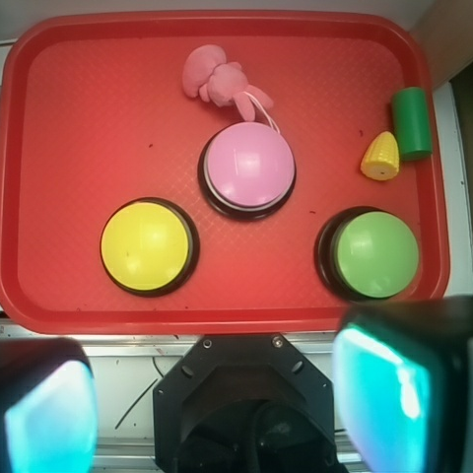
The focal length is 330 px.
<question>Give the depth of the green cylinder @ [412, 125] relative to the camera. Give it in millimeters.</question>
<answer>282 millimeters</answer>
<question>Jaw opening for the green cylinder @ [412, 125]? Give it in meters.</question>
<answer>0.030 meters</answer>
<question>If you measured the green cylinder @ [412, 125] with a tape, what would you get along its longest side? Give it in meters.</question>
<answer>0.066 meters</answer>
